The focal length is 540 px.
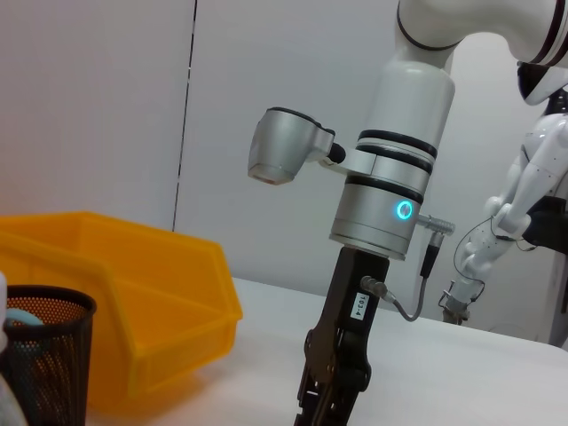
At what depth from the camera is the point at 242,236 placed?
0.870 metres

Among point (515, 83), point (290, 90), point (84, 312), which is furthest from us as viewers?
point (515, 83)

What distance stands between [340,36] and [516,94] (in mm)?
1723

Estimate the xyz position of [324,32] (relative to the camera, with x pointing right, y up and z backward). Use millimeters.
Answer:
(69, 274, -812)

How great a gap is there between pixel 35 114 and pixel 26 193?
4.45 inches

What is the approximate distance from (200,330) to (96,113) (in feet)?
1.407

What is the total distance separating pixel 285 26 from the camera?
0.824 meters

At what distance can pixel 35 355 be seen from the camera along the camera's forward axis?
1.013 ft

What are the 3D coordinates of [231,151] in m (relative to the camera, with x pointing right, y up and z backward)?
(-0.075, 0.102, -0.861)

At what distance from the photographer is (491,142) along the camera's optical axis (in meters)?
2.305

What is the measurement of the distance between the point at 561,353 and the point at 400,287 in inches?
8.94

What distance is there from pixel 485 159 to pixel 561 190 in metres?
0.414

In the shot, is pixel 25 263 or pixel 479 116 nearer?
pixel 25 263

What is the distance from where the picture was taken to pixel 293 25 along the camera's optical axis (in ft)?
2.695

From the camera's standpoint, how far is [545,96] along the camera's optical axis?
196.3 centimetres

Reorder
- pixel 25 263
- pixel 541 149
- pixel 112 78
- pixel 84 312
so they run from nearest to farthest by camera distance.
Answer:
pixel 84 312 < pixel 25 263 < pixel 112 78 < pixel 541 149

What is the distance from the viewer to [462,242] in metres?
2.060

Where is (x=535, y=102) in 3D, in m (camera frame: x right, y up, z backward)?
(0.935, 0.410, -1.984)

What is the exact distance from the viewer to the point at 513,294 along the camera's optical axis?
7.459ft

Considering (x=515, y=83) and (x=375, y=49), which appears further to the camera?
(x=515, y=83)

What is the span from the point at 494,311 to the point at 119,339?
2.193m

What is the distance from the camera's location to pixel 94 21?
0.737m

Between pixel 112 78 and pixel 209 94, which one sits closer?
pixel 112 78
